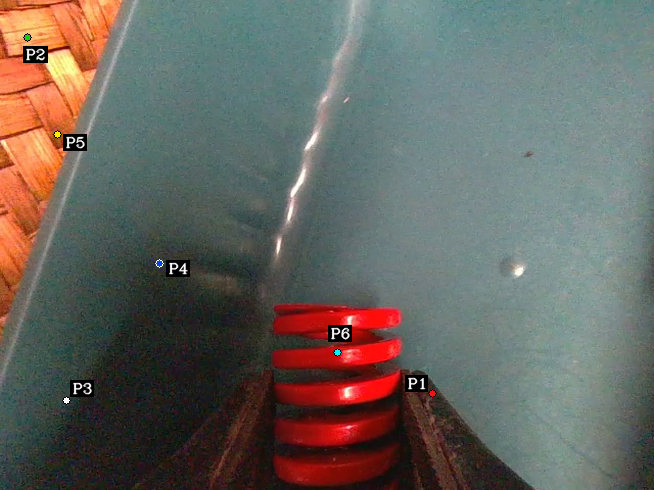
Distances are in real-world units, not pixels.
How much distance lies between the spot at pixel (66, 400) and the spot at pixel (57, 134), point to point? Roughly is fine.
2 inches
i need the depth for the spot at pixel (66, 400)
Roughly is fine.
3 inches
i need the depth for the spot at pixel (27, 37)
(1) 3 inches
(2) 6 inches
(1)
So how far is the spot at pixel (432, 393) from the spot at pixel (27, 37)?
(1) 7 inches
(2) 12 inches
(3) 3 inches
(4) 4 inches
(4)
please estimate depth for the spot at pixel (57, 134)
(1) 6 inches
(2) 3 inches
(2)
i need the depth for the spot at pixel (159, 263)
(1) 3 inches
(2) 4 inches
(2)
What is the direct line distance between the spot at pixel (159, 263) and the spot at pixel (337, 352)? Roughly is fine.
2 inches
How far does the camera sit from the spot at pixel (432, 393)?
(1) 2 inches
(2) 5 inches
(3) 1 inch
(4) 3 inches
(4)
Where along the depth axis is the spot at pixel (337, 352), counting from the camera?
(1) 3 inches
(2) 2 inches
(1)
